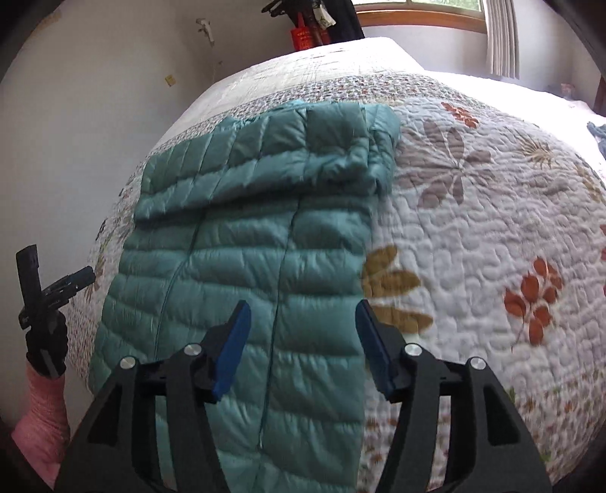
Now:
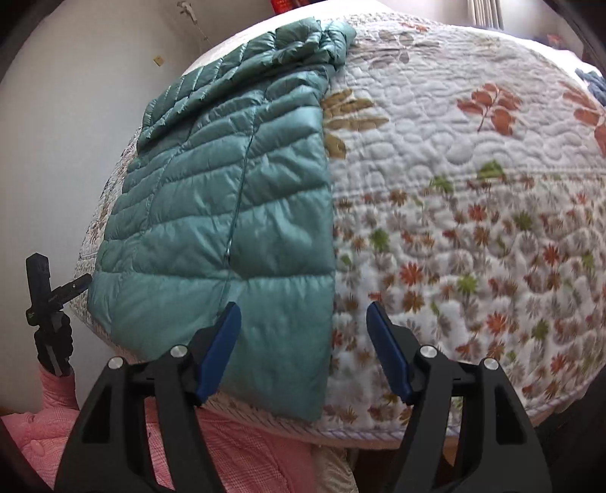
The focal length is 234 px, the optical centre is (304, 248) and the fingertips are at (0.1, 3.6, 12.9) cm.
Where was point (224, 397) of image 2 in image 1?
out of view
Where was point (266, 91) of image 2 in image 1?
[293, 225]
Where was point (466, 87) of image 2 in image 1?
[518, 262]
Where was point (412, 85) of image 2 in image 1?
[464, 252]
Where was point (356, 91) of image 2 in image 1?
[402, 251]
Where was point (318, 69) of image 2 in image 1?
[362, 210]
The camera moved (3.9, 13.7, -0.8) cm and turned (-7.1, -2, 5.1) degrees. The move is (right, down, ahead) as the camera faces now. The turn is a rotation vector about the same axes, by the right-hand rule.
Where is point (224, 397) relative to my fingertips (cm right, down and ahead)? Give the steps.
Match in image 1: out of view, so can't triangulate
Estimated depth ~ 13.5 cm
Right of the camera ~ -5.7 cm
Down from the camera ~ 10.6 cm
From the fingertips = (right, down, depth) - fingertips = (-5.7, 10.6, 13.5) - (0.1, 3.6, 12.9) = (-5.8, 7.0, 0.6) cm
Between the fingers? no
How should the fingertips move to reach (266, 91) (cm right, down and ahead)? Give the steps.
Match in image 1: (293, 225)
Lens distortion: too large to triangulate
Estimated depth ~ 22.3 cm
Right of the camera ~ -4.4 cm
Down from the camera ~ -18.2 cm
From the fingertips = (right, down, depth) - fingertips = (-4.4, -18.2, 22.3) - (0.1, 3.6, 12.9) = (-4.5, -21.8, 9.4) cm
Between the fingers? no
